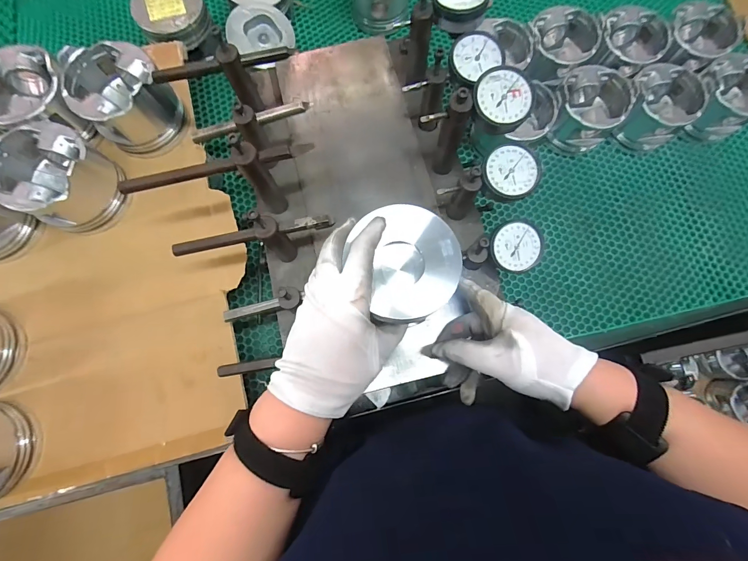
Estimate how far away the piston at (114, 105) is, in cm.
42.9
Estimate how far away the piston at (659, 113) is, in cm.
54.4
